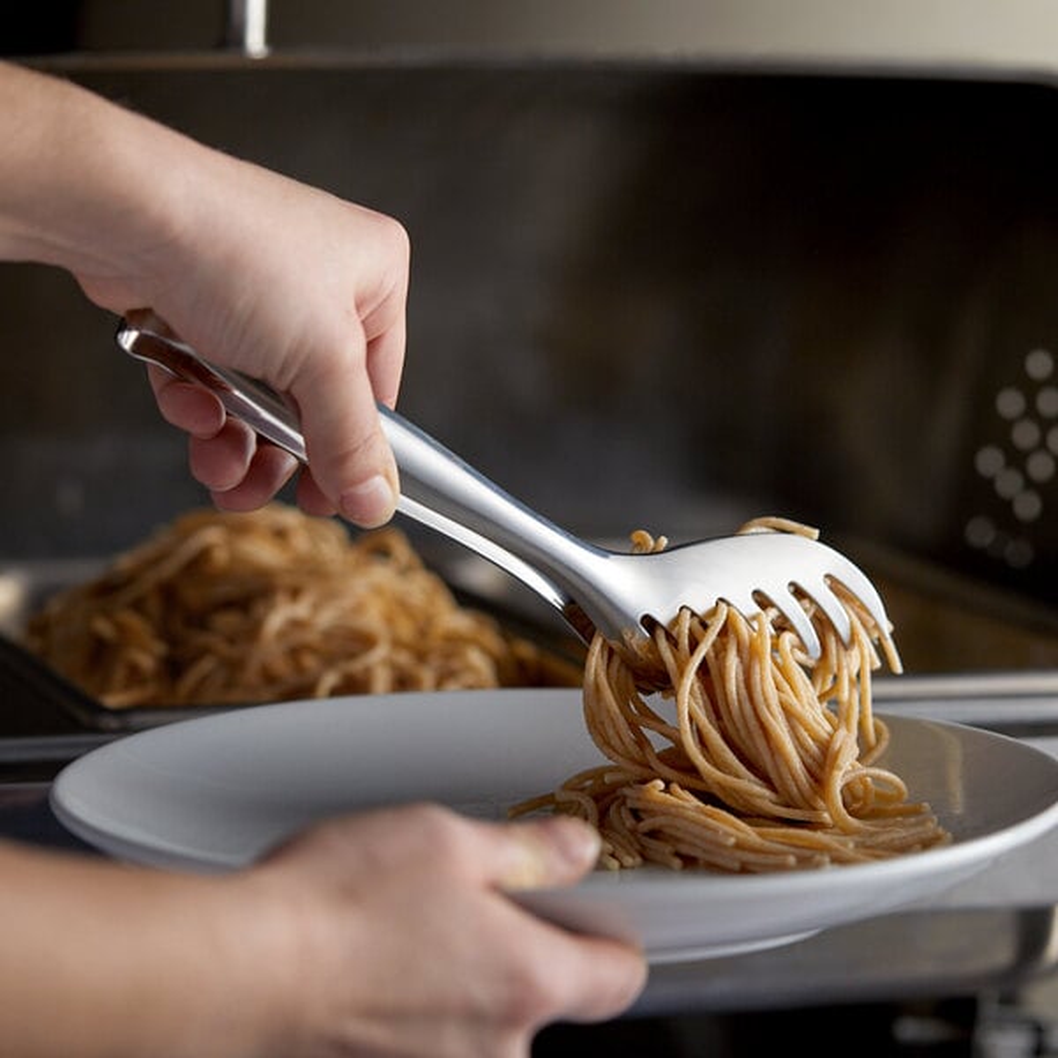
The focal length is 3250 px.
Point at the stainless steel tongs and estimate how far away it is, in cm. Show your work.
Position in the image: (545, 543)
Edges: (117, 337), (884, 628)
Apparent size = sqrt((884 - 117)**2 + (628 - 337)**2) = 820 px
Physical size ~ 23.5 cm
Depth = focal length * physical size / apparent size = 3250 * 23.5 / 820 = 93.1 cm
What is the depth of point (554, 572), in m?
0.93
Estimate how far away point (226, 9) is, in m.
1.20
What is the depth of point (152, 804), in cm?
89.0
